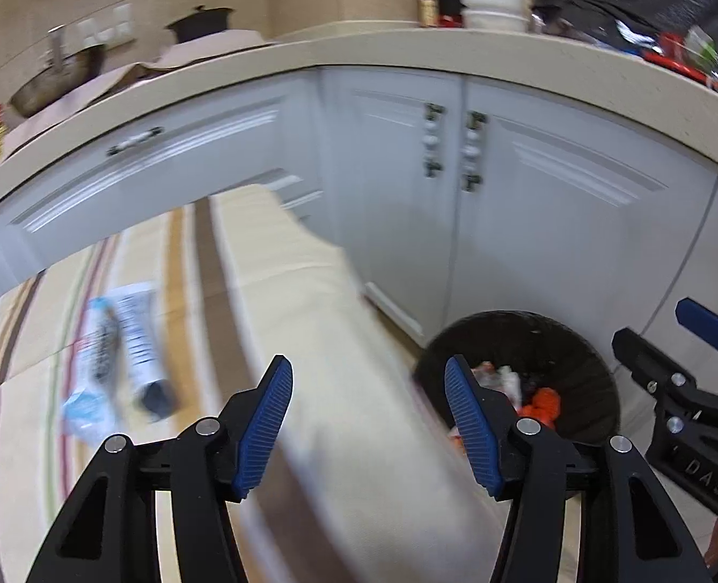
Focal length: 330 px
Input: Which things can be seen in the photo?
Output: Gripper fingers, striped cloth, two blue-and-white items, cabinets, countertop, pots, bin
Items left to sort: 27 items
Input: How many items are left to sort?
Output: 27 items
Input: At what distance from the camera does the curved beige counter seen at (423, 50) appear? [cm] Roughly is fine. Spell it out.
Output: thirty-five centimetres
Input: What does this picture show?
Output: A robot's gripper view of a kitchen with a cloth-covered table, pale cabinets, a countertop and a bin on the floor.
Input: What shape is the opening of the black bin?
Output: The bin's opening is round.
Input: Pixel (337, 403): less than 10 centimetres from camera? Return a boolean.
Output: false
